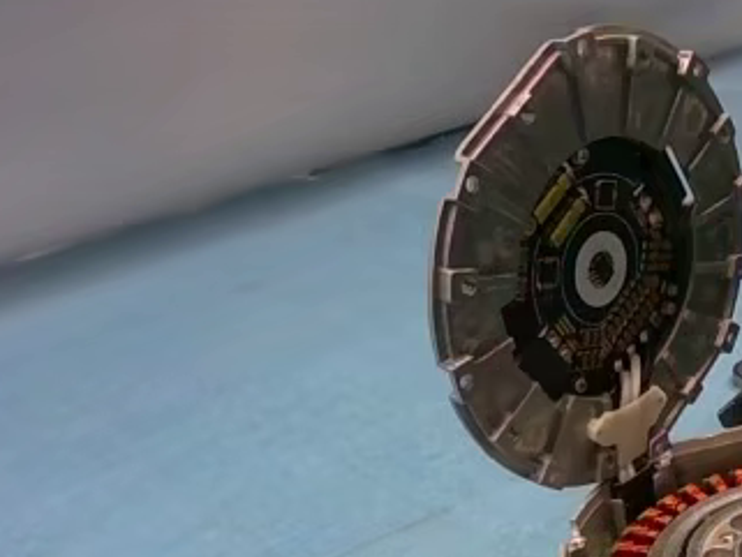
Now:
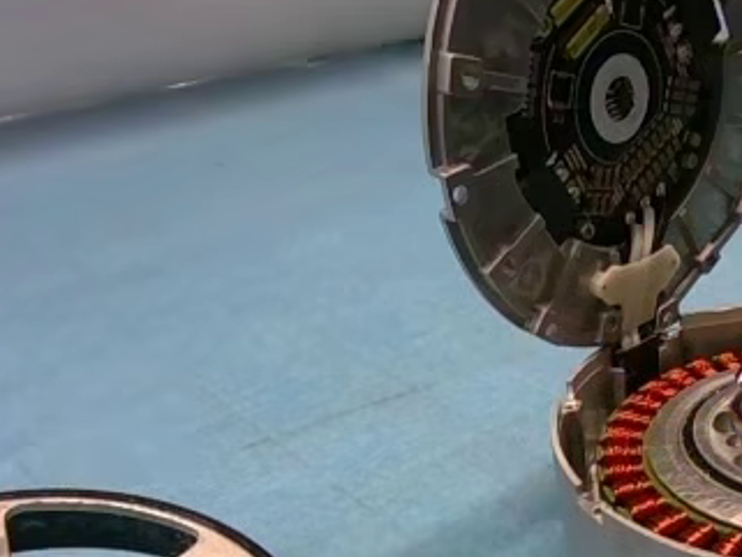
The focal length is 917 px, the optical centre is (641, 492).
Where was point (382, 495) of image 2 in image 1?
out of view
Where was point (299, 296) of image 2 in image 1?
[321, 423]
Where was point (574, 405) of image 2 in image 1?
[579, 542]
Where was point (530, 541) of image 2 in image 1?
out of view
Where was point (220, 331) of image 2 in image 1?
[252, 464]
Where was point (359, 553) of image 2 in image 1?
out of view
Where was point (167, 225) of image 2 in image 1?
[194, 356]
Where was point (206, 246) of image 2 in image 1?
[232, 375]
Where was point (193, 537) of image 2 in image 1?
out of view
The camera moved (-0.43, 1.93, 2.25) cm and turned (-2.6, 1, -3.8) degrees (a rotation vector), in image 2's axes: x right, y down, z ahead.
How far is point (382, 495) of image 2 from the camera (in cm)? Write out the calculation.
Match in image 1: out of view, so can't triangulate
Depth by eye: about 22.3 cm
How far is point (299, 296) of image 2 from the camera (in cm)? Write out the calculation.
Match in image 1: (321, 423)
Lens distortion: small
Without the rotation = (321, 423) rotated by (2.6, -1, 3.8) degrees = (308, 359)
Parallax in y = 359 - 296 = 63 px
Pixels from centre = 359 - 492 = -133 px
Depth = (focal length * move down - pixels from centre * move ahead) / parallax = (917 * 1.93 - (-133) * 2.25) / 63 = (1769.81 - (-299.25)) / 63 = 2069.06 / 63 = 32.8 cm
